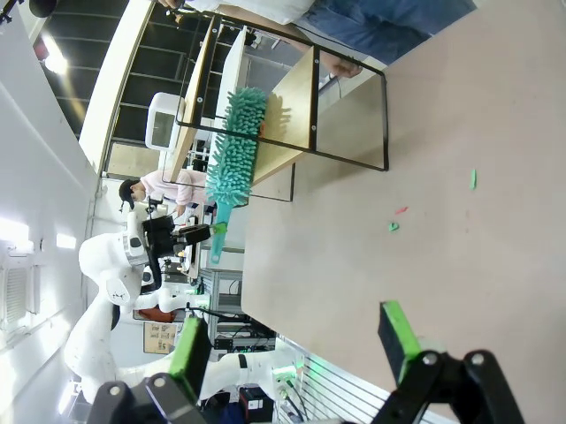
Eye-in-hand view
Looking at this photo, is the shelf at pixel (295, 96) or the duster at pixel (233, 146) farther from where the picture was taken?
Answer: the duster
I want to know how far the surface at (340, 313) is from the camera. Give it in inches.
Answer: 24.4 inches
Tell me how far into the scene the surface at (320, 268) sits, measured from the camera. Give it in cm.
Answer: 71.3 centimetres
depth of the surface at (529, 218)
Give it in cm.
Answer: 29.0 centimetres
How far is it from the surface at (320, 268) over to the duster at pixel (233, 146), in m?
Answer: 0.337 metres
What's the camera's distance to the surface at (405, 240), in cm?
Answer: 48.2 centimetres
